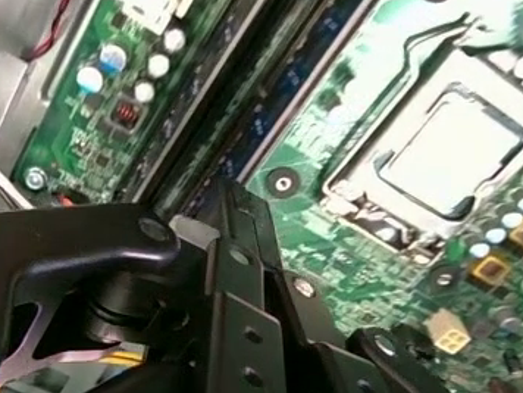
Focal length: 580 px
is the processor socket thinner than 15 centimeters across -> yes
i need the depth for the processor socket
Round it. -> 19 centimeters
